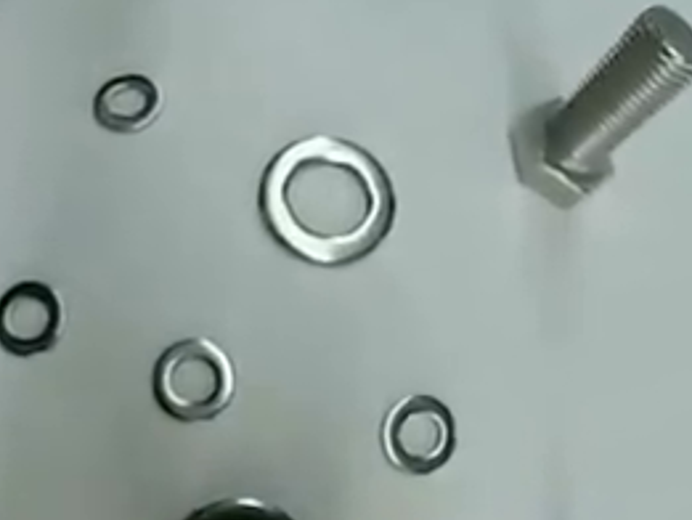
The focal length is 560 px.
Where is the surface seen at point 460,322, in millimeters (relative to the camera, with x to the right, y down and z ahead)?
(30, 16, 145)

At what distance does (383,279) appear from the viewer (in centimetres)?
14.4

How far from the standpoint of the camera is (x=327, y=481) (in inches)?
4.94

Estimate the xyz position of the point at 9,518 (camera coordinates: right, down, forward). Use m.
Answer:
(-0.078, 0.061, 0.106)

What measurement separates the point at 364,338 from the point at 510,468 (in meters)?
0.052

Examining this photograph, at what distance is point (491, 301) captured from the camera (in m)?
0.149

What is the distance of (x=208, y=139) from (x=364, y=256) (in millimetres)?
52

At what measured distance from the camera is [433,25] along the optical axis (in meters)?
0.178

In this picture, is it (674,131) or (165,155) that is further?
(674,131)

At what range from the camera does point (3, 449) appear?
0.364 feet

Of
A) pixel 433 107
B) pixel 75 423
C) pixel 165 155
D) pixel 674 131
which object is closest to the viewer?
pixel 75 423

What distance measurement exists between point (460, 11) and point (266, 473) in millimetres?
160

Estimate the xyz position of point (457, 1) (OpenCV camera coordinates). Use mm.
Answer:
(43, -92, 185)

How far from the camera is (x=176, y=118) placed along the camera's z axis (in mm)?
148

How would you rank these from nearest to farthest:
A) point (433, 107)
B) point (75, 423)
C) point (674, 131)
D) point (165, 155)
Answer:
point (75, 423), point (165, 155), point (433, 107), point (674, 131)

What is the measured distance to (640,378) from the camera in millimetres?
152

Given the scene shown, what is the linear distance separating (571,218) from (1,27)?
0.621 feet

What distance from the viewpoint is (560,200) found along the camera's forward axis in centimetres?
16.2

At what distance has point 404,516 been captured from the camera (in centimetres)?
12.6

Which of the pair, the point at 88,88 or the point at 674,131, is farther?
the point at 674,131

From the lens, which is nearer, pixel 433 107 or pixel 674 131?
pixel 433 107

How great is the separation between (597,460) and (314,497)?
0.082m

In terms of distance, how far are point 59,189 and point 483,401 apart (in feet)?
0.407
